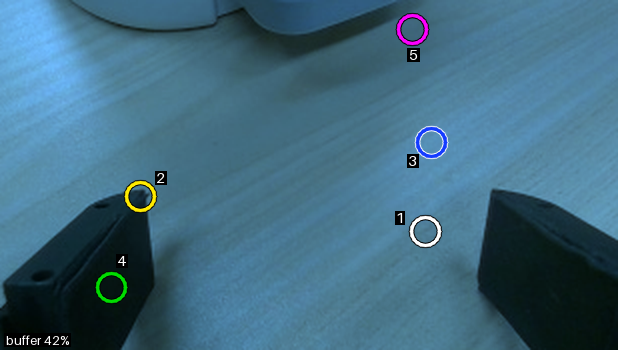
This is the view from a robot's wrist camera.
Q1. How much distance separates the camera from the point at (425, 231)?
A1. Approx. 11.5 centimeters

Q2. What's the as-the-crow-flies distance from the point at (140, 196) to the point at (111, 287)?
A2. Approx. 1.9 centimeters

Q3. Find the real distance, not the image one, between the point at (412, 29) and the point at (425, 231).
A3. Approx. 7.6 centimeters

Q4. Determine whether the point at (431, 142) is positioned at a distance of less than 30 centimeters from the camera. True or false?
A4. True

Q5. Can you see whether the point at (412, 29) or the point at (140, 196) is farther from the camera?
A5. The point at (412, 29)

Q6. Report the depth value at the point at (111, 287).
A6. Approx. 7.0 centimeters

